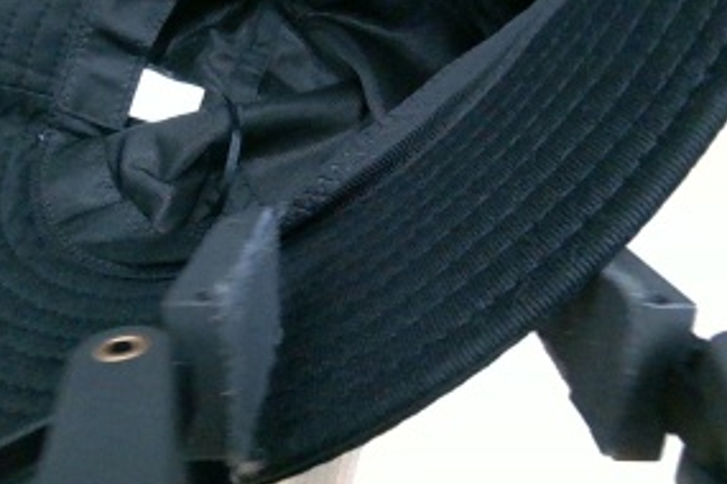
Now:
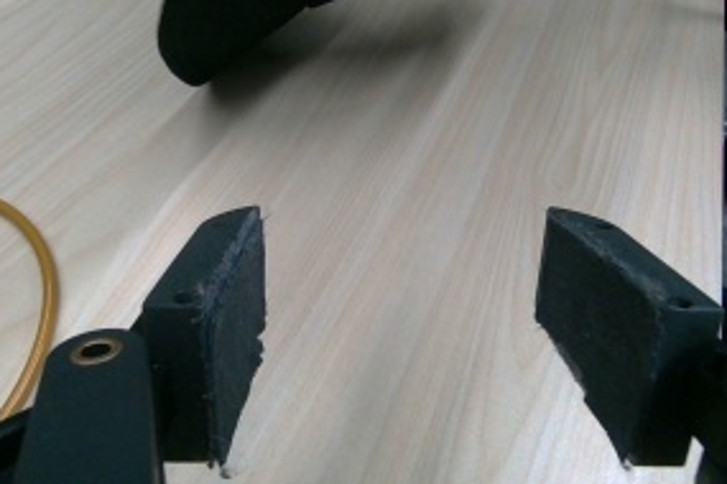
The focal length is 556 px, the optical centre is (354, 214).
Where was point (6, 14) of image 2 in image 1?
out of view
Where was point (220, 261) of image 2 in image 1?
on the gripper
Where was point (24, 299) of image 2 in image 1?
out of view
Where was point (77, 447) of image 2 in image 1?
on the gripper
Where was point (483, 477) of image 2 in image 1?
out of view
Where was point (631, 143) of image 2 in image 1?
hidden
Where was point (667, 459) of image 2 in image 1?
on the gripper
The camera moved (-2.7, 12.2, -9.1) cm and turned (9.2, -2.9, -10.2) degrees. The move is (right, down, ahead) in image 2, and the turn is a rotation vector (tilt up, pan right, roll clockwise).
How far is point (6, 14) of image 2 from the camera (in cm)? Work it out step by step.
Match in image 1: out of view, so can't triangulate
Depth ≈ 33.5 cm
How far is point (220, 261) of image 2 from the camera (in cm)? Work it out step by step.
Match in image 1: it moves with the camera, so can't triangulate
Depth ≈ 8.3 cm
